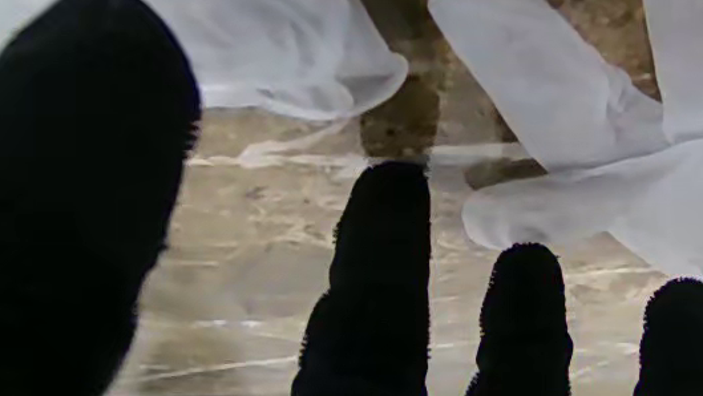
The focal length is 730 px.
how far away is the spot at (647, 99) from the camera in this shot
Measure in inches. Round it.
5 inches
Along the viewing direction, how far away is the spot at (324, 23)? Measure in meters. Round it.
0.13 meters
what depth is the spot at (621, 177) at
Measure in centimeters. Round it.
16 centimeters
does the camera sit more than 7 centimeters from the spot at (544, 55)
Yes
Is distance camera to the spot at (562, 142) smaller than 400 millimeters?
Yes
